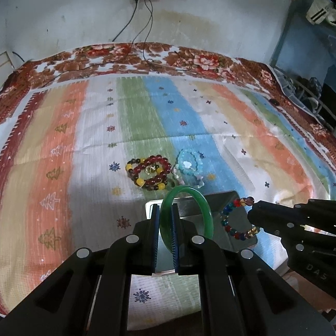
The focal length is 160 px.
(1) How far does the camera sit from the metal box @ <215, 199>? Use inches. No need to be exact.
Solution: Approximately 9 in.
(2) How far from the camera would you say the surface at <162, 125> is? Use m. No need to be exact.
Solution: Approximately 0.40 m.
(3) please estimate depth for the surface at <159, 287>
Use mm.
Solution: Approximately 180 mm.
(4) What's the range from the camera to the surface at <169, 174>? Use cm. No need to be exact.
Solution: Approximately 32 cm.
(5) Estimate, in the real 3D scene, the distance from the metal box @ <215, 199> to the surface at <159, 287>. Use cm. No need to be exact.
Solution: Approximately 16 cm.
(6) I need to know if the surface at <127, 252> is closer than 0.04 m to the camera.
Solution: No.
